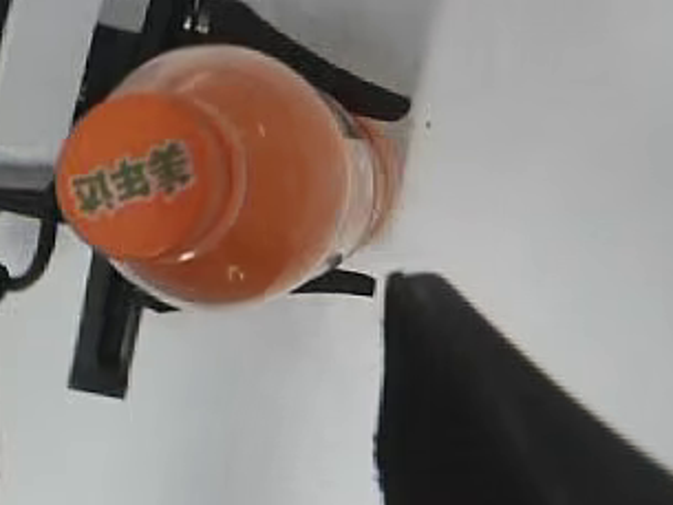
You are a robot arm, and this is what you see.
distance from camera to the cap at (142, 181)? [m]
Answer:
0.185 metres
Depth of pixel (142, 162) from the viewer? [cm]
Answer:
18.5 centimetres
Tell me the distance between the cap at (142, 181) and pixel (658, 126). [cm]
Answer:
26.3 centimetres
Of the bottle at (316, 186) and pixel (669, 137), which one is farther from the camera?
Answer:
Pixel (669, 137)
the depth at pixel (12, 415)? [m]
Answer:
0.449 metres
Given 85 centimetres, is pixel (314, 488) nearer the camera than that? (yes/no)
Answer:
Yes
